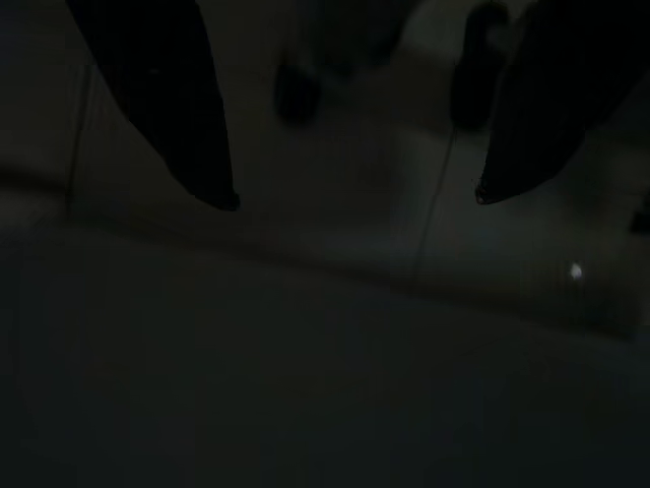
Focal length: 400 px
From the lens, the spot at [85, 113] is about 589mm away.
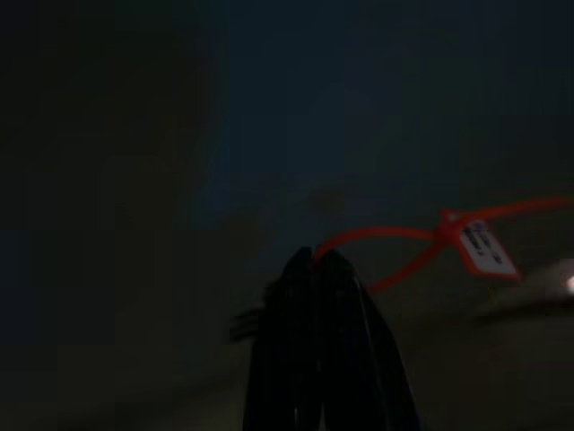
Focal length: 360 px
From the lens, the spot at [291, 266] is about 94mm away.
